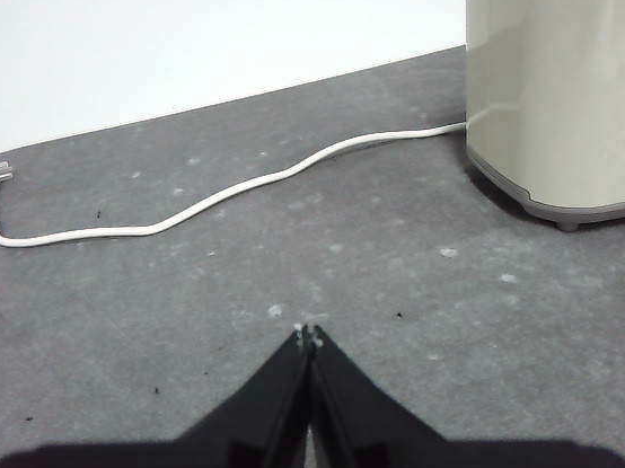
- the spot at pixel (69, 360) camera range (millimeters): 323
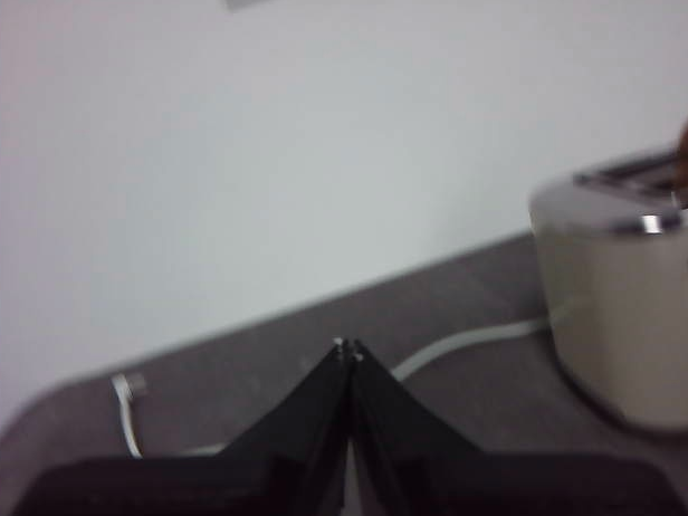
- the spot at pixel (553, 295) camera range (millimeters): 420
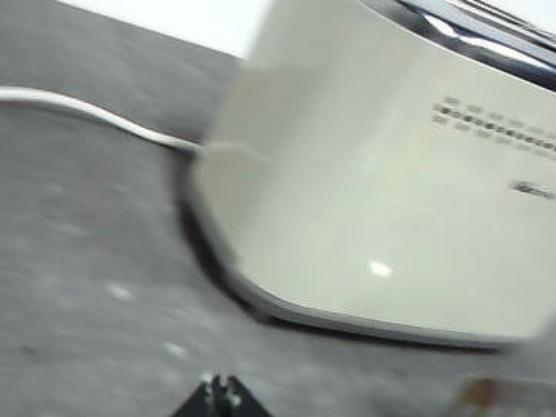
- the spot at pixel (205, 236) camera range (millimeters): 441
